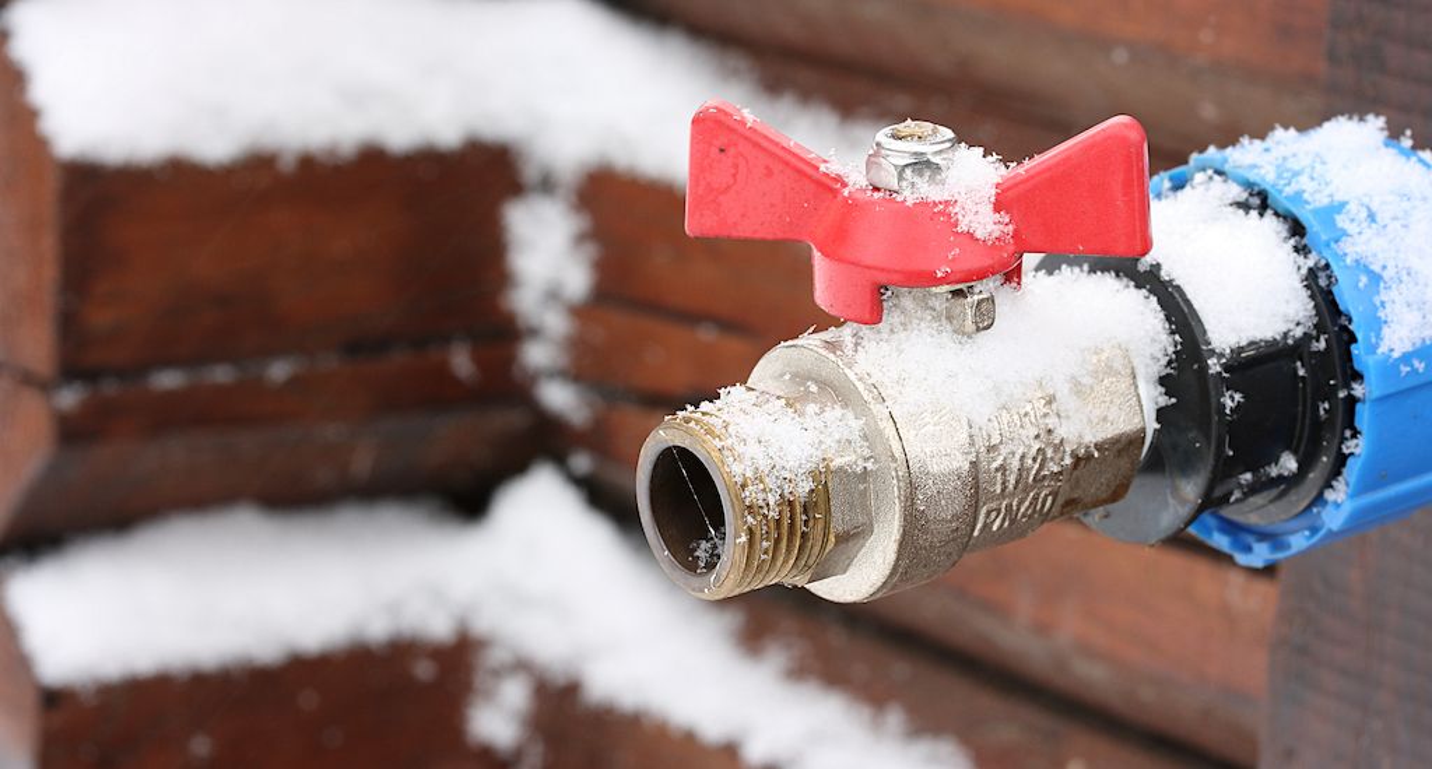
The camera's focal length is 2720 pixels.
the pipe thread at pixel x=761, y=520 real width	2.1 cm.
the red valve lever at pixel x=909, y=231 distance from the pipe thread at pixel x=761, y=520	3.5 cm.
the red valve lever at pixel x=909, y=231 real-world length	4.9 cm.
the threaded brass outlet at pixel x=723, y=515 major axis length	2.2 cm.
